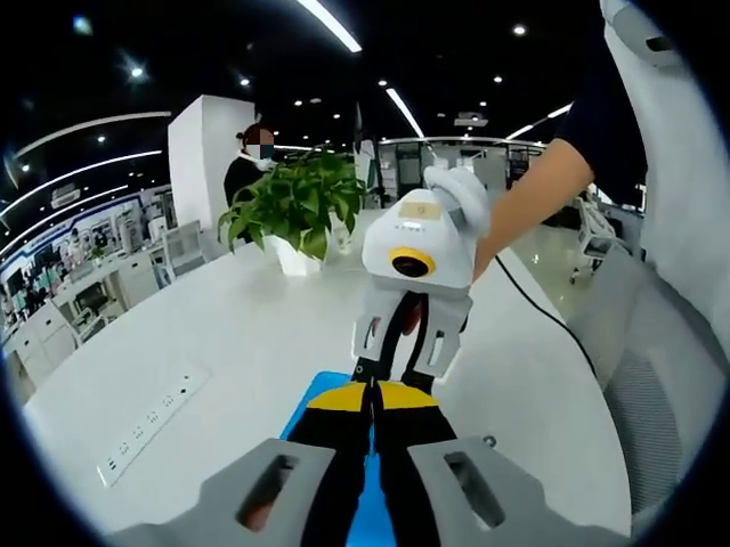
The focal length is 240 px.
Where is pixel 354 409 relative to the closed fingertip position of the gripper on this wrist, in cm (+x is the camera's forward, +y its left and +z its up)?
(-3.3, 0.9, 0.6)

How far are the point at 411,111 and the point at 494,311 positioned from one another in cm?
522.2

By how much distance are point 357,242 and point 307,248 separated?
38.7 centimetres

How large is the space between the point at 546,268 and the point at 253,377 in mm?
3279

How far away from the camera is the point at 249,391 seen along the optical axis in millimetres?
273

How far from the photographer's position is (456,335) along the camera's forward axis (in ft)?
0.515

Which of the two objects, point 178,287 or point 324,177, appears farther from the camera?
point 178,287

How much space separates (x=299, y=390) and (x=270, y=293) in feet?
1.117

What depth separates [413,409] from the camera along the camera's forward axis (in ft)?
0.257

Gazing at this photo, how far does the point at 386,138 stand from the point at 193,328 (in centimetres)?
595.4

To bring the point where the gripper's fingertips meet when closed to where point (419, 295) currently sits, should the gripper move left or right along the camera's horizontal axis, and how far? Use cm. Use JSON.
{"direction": "right", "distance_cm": 3.5}

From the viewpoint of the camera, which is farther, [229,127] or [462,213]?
[229,127]

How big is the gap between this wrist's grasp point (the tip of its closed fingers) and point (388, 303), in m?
0.078

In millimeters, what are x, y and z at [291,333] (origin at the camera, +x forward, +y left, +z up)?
(400, 137, -104)

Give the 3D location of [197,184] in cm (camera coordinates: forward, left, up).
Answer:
(231.3, 216.1, 113.8)

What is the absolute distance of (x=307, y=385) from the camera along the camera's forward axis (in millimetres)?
286

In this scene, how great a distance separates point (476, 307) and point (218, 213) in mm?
3067

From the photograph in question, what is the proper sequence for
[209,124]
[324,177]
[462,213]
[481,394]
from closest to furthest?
1. [462,213]
2. [481,394]
3. [324,177]
4. [209,124]

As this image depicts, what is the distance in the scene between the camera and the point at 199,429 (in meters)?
0.200

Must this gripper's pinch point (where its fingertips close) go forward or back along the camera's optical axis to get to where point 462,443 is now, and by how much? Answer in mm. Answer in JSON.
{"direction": "back", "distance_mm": 63}

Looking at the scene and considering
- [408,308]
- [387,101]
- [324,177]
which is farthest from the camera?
[387,101]

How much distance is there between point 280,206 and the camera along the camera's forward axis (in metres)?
0.506

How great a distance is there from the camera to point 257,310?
0.486 metres

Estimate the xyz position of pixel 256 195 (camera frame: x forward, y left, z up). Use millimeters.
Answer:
(559, 297, 207)

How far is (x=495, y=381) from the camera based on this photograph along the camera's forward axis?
25.4 centimetres

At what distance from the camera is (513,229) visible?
0.213 metres

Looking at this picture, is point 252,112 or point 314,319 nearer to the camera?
point 314,319
